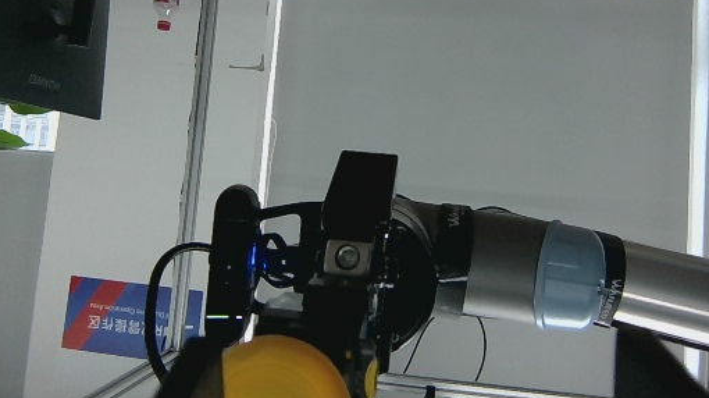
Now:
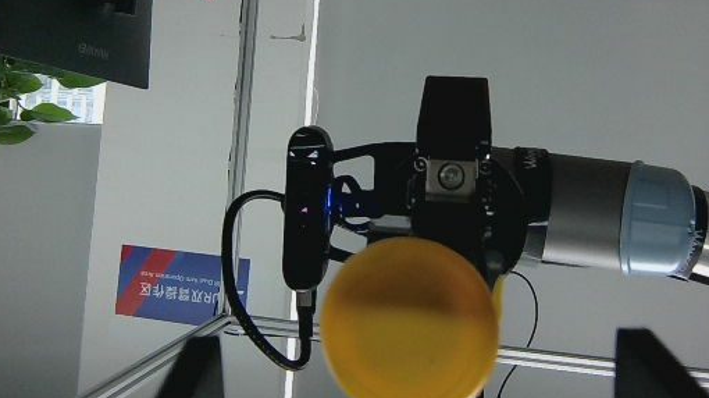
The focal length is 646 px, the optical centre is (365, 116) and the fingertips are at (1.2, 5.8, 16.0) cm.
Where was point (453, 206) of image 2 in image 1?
[344, 289]
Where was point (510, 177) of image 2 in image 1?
[422, 243]
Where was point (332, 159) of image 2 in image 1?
[260, 217]
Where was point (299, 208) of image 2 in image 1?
[224, 265]
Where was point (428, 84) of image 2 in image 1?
[341, 160]
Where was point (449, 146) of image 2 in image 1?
[353, 223]
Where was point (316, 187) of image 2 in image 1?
[240, 246]
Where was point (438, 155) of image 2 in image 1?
[339, 234]
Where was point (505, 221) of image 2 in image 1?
[414, 285]
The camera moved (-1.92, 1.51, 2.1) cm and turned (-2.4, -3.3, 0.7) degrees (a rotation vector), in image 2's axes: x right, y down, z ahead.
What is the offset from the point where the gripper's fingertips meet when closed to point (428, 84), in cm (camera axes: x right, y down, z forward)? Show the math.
Same point in image 1: (341, 160)
Lens distortion: small
Corrected for the turn = (341, 160) rotated by (2.4, 3.3, -0.7) degrees = (379, 133)
Shift in x = 379 − 428 = -49 px
Pixels from centre = 379 − 365 = 14 px
Depth = (focal length × move right − pixels from centre × move ahead) / shift = (646 × (-1.92) − 14 × 2.1) / (-49) = (-1240.32 − 29.4) / (-49) = -1269.72 / (-49) = 25.9 cm
Right of the camera = (x − centre x) × depth / focal length = (428 − 365) × 25.9 / 646 = 2.5 cm
Down from the camera = (y − centre y) × depth / focal length = (84 − 116) × 25.9 / 646 = -1.3 cm
Offset = (right, down, depth) − fingertips = (2.5, -1.3, 25.9) − (1.2, 5.8, 16.0) = (1.3, -7.1, 9.9) cm
If I closed now, would that point be between the fingertips? no
